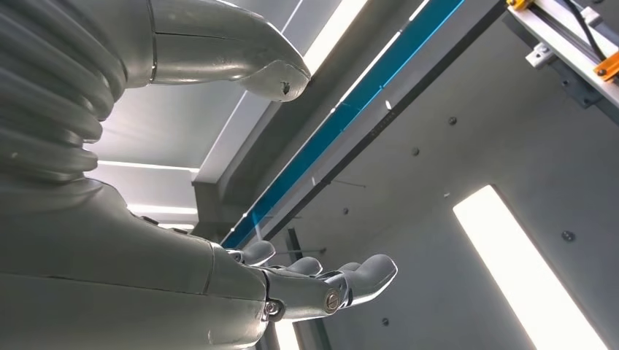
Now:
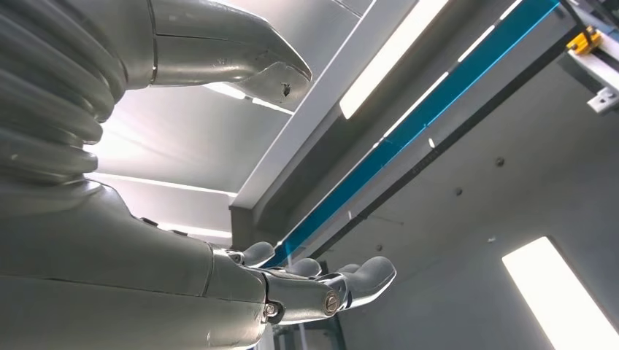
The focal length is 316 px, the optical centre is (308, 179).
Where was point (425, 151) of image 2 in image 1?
[382, 113]
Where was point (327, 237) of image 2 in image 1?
[293, 204]
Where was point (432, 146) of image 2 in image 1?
[389, 107]
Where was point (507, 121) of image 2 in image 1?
[458, 80]
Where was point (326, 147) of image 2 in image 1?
[287, 116]
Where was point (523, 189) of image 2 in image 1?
[473, 145]
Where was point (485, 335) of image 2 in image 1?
[442, 281]
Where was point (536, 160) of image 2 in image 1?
[484, 116]
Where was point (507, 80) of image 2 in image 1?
[456, 39]
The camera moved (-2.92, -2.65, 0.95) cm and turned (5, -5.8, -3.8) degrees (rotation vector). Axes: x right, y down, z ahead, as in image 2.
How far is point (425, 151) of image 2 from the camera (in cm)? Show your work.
In image 1: (382, 113)
Lens distortion: small
Corrected for the turn = (382, 113) rotated by (-5, 5.8, 3.8) degrees = (419, 146)
Shift in x = 419 - 425 = -6 px, too small to triangulate
Depth by eye ≈ 161.7 cm
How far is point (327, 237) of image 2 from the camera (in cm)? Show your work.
In image 1: (293, 204)
Lens distortion: small
Corrected for the turn = (293, 204) rotated by (-5, 5.8, 3.8) degrees = (322, 232)
Shift in x = 322 - 327 = -5 px, too small to triangulate
Depth by eye ≈ 194.9 cm
